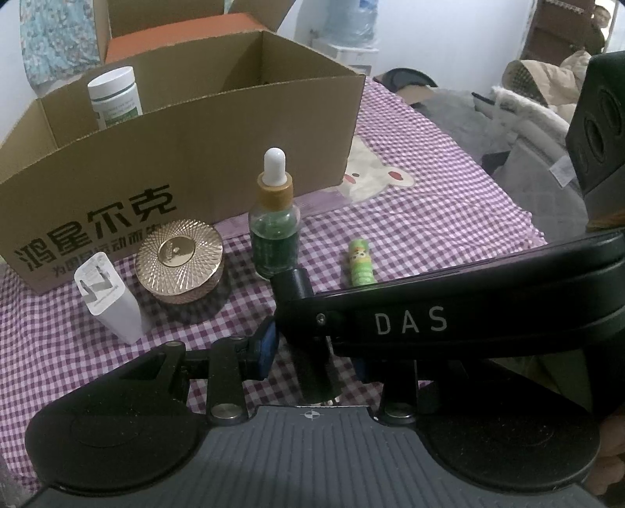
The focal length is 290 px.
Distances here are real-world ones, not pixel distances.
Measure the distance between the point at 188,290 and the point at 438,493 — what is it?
14.7 centimetres

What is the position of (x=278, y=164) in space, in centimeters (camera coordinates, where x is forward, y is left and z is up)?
(13.8, 1.7, 4.5)

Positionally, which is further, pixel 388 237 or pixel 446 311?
pixel 388 237

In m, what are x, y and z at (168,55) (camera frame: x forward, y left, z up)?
(0.252, 0.169, 0.234)

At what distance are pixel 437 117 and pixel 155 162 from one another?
5.984ft

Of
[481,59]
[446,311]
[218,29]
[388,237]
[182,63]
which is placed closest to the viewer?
[446,311]

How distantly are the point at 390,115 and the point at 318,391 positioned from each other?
391mm

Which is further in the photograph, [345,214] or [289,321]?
[345,214]

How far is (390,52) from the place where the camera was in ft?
4.943

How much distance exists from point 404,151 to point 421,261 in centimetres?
16.5

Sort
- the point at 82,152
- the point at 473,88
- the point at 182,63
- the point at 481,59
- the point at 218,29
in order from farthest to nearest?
1. the point at 473,88
2. the point at 481,59
3. the point at 218,29
4. the point at 182,63
5. the point at 82,152

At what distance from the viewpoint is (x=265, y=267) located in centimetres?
18.8

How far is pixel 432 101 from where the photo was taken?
1720 millimetres

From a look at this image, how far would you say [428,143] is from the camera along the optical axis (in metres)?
0.350

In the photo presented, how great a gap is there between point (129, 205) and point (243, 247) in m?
0.091

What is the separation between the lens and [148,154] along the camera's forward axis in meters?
0.151

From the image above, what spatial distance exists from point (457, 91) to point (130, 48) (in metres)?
2.386

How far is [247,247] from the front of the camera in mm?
219

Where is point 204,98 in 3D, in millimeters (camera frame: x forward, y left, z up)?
(144, 63, 91)

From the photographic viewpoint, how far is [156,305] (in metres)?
0.181

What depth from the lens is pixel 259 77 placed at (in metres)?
0.331

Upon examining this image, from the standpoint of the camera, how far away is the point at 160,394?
62mm

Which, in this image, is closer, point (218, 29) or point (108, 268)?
point (108, 268)
